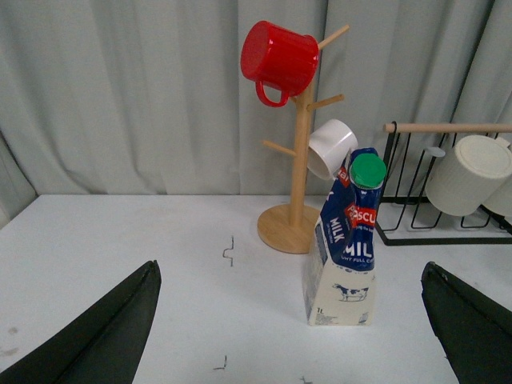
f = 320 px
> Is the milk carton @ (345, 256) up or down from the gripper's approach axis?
down
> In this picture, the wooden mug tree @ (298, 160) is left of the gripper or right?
right
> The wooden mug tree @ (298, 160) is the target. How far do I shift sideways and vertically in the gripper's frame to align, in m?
right 0.052 metres, down 0.115 metres
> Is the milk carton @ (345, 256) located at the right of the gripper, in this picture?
yes
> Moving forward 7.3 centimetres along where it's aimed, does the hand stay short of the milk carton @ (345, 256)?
yes
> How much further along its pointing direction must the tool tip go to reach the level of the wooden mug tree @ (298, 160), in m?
~0.346 metres
